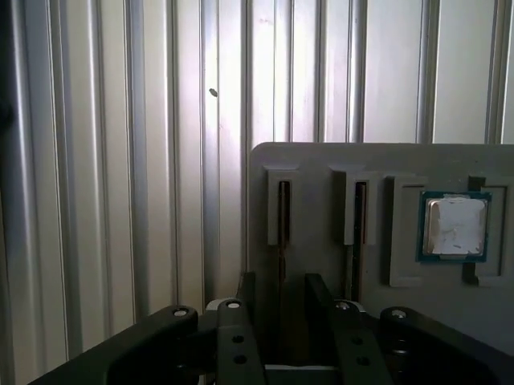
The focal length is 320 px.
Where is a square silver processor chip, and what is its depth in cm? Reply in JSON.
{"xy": [455, 220], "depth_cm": 16.0}
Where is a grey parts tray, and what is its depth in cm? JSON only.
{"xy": [467, 296], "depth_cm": 17.6}
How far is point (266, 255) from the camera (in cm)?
17.2
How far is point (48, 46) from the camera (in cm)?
16.8
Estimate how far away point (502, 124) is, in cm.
17.5
